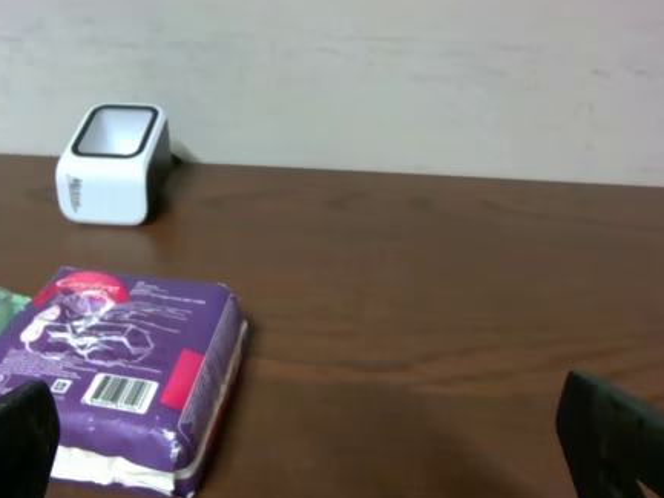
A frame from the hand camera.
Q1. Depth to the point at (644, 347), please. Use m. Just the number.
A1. 0.360

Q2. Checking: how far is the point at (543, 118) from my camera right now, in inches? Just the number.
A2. 21.7

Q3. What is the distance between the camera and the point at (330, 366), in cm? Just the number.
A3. 32.9

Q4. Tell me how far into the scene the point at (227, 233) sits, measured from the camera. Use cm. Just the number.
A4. 46.5

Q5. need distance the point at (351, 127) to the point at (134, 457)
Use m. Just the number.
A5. 0.429

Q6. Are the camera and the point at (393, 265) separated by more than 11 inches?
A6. yes

